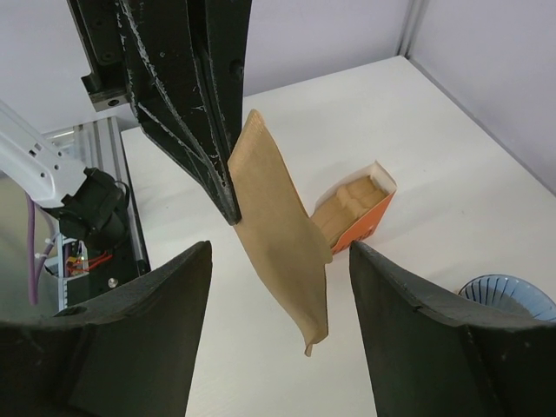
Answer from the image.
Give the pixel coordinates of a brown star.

No brown star in view, so I can't say.

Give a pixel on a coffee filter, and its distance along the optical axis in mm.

(x=282, y=234), 146 millimeters

